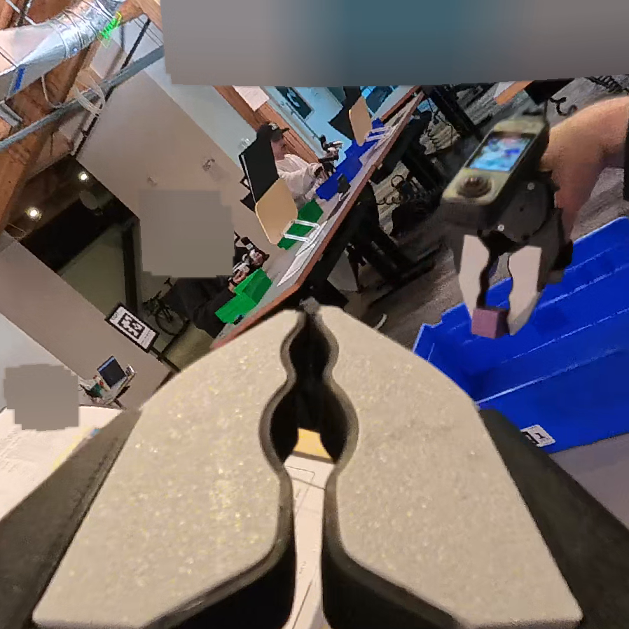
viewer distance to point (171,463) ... 8 centimeters
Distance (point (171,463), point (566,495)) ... 6 centimeters
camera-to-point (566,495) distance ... 8 centimeters
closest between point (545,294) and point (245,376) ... point (245,376)
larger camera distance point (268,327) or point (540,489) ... point (268,327)
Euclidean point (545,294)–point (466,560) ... 67 centimeters
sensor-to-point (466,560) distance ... 7 centimeters
